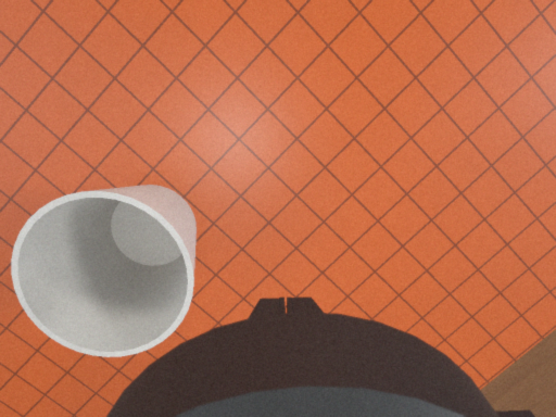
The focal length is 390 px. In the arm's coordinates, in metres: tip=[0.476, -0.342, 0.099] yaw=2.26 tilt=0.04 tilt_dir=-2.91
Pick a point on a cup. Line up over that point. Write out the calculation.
Cup: pixel (108, 268)
Spot straight below the gripper: (274, 211)
Offset right in the picture ≈ -0.109 m
Offset up in the picture ≈ -0.028 m
Picture right, in the arm's axes = (cos(yaw), sin(yaw)) = (cos(2.26), sin(2.26)) = (-0.636, 0.772)
Picture up, in the arm's axes = (-sin(yaw), cos(yaw)) = (-0.772, -0.636)
Move = offset right × picture right + offset up × picture up = -0.109 × (-0.636, 0.772) + (-0.028) × (-0.772, -0.636) = (0.091, -0.066) m
Goal = tip + move = (0.476, -0.342) + (0.091, -0.066) = (0.567, -0.408) m
Distance to move = √(0.091² + (-0.066)²) = 0.112 m
Lined up before moving (within 0.02 m)? 0.112 ≥ 0.02, so no
